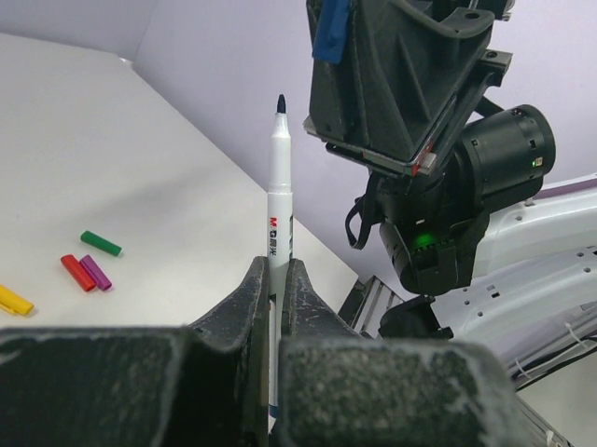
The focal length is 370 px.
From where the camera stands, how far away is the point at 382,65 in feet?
0.469

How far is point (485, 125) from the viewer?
261 mm

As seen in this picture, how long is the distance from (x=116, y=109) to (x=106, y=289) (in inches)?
15.02

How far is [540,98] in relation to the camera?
55.7cm

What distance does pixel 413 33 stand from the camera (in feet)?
0.495

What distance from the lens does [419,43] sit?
6.24 inches

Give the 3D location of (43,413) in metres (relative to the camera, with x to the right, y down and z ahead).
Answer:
(-0.023, 0.017, 0.033)

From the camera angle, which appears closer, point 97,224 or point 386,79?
point 386,79

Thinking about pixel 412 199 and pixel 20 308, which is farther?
pixel 20 308

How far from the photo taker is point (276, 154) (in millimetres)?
135

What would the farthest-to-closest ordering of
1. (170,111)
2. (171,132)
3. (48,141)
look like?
(170,111)
(171,132)
(48,141)

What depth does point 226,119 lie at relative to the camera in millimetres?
761

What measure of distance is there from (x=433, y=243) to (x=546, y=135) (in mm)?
108

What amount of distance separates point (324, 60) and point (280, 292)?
0.290 ft

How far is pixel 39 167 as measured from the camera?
0.427 meters

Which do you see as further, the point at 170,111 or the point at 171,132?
the point at 170,111

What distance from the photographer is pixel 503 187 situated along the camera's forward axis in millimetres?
269

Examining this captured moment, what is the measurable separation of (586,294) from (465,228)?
18.7 centimetres

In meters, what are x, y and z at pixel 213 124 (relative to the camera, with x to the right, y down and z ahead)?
(-0.179, -0.217, 0.776)

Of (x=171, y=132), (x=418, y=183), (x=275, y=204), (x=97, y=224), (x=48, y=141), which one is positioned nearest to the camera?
(x=275, y=204)

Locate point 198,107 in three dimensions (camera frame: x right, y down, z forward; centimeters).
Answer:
(-21.2, -25.4, 77.9)

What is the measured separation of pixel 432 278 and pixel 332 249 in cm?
45.4

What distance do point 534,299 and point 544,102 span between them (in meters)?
0.357
